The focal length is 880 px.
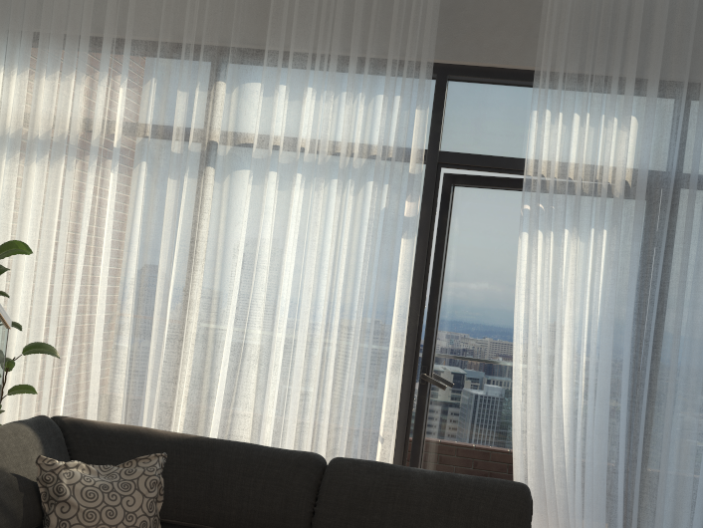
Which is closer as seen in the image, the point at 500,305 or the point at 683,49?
the point at 683,49

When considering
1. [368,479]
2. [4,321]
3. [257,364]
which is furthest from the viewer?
[257,364]

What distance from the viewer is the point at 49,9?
4.58 meters

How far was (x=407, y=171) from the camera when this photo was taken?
441 centimetres

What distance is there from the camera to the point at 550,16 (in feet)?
13.8

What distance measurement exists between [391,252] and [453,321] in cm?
64

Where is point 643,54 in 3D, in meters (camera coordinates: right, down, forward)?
(1.39, -1.00, 4.25)

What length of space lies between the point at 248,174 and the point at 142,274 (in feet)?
2.41

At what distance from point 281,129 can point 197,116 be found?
0.42 meters

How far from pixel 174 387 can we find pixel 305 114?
5.02 feet

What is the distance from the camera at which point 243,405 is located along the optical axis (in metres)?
4.46

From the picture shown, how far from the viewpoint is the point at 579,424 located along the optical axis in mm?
4007

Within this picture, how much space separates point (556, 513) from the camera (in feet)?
12.6

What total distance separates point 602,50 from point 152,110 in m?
2.20

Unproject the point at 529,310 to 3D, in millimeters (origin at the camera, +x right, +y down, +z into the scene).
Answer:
(817, 213, 4058)

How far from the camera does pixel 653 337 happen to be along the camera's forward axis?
4189mm

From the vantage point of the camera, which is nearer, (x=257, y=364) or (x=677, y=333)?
(x=677, y=333)

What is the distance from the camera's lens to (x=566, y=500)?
12.7ft

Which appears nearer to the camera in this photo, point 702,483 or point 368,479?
point 368,479

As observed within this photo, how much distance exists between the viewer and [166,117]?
4.57 m

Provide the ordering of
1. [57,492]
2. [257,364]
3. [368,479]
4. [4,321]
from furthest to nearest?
1. [257,364]
2. [4,321]
3. [368,479]
4. [57,492]

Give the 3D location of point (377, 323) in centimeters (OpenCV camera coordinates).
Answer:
(13, 29, 424)

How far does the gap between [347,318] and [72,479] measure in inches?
80.9
